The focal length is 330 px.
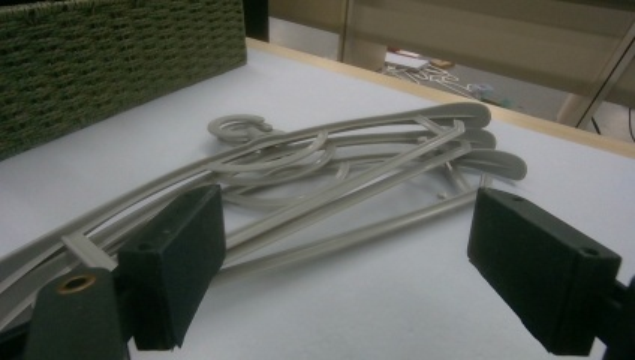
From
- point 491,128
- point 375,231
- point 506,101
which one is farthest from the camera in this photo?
point 506,101

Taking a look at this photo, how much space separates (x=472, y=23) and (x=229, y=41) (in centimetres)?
140.8

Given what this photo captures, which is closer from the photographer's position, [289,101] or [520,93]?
[289,101]

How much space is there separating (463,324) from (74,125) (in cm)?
40.3

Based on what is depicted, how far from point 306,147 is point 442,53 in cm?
161.0

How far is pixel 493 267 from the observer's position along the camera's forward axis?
91mm

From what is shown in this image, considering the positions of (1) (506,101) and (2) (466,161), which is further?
(1) (506,101)

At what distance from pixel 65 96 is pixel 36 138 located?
0.049 m

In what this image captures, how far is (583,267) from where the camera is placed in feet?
0.213

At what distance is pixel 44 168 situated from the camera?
29.8 centimetres

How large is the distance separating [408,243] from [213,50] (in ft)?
1.265

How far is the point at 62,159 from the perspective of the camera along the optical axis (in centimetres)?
30.9

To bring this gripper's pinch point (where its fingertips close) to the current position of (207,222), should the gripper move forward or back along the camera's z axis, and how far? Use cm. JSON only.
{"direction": "back", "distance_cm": 2.5}

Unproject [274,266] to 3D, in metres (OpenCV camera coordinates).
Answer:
(-0.030, 0.061, 0.229)

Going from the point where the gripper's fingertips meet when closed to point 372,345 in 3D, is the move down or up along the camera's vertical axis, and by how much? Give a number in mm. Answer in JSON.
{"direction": "down", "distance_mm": 92}

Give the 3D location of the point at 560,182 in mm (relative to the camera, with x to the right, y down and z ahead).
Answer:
(239, 2, 316)

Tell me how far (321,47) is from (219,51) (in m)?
2.335

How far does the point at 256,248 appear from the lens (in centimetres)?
23.6

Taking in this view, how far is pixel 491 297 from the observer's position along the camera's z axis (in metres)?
0.218

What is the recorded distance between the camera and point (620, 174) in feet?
1.083

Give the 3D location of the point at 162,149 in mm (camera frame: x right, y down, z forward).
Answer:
(-158, -31, 333)

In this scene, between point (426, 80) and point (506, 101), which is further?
point (426, 80)

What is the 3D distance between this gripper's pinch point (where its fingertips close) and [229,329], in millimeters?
133

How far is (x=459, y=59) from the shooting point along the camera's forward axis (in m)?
1.608

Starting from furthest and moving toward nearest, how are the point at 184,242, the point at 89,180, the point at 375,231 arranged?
the point at 89,180, the point at 375,231, the point at 184,242

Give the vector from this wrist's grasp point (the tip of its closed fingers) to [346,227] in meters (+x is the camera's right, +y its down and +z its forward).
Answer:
(0.015, 0.031, 0.150)

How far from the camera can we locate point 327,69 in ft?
1.711
